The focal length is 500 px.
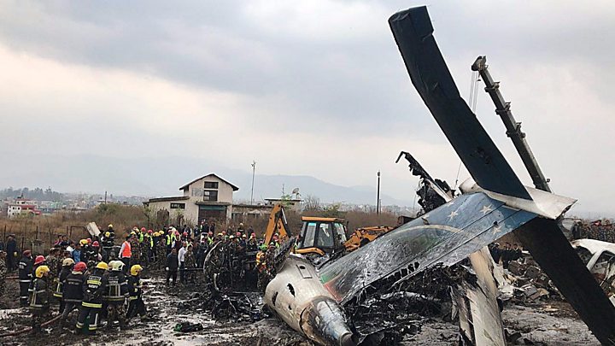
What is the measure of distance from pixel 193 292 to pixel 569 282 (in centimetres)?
1132

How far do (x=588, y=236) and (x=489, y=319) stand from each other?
25.8m

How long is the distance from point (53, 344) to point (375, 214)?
46676 millimetres

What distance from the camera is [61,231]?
3162cm

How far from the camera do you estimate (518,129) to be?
786 cm

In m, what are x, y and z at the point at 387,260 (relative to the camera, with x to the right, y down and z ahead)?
(1.37, 1.51, 8.61)

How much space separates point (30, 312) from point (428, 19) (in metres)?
11.8

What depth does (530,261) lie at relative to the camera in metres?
22.1

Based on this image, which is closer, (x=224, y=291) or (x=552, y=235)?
(x=552, y=235)

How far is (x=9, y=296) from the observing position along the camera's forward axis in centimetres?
1470

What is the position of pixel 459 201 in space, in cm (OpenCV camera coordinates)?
(272, 50, 895)

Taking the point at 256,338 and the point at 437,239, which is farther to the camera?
the point at 256,338

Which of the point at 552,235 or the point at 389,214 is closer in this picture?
the point at 552,235

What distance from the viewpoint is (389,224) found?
4747 centimetres

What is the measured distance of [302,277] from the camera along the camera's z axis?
9938mm

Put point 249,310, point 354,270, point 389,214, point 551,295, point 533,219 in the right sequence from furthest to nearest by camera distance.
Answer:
point 389,214
point 551,295
point 249,310
point 354,270
point 533,219

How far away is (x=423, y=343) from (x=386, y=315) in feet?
5.88

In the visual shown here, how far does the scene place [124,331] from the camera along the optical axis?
1095cm

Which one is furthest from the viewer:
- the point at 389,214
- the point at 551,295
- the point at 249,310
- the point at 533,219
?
the point at 389,214

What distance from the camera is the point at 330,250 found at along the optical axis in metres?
14.6

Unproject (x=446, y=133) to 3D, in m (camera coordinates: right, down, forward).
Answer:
(1.88, -0.53, 6.82)

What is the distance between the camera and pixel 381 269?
8445 mm

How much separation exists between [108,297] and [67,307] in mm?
861
